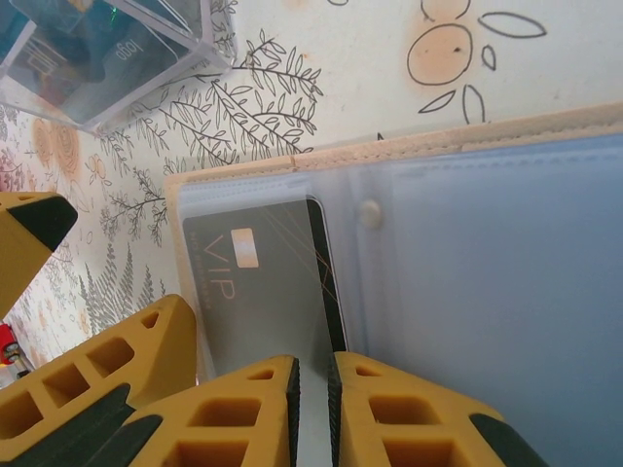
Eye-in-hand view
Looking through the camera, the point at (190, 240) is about 12.4 centimetres away.
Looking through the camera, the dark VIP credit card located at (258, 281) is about 10.7 centimetres away.
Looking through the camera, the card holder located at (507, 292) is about 6.8 centimetres away.
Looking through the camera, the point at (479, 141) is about 7.0 centimetres away.
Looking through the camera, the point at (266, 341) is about 11.1 centimetres away.
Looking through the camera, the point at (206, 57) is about 10.9 centimetres away.
